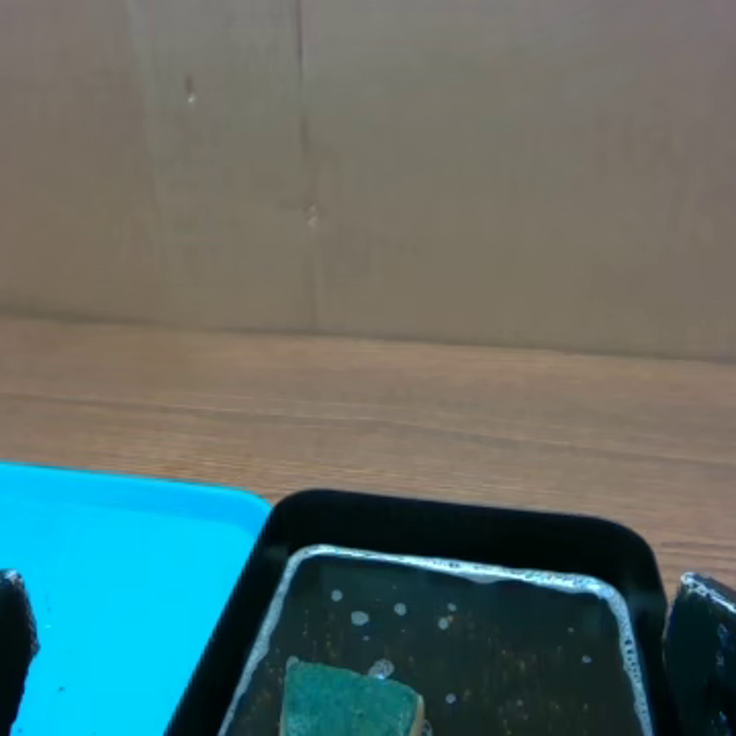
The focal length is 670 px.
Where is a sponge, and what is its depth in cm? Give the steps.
Location: (340, 704)
Edges: (285, 698), (420, 698)
Size in pixels = 420 − 285 = 135 px
Real size ≈ 5.2 cm
Distance = focal length × real size / size in pixels = 670 × 5.2 / 135 = 25.8 cm
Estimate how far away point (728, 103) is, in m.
0.49
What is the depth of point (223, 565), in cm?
36.3
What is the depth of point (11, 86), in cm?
60.6
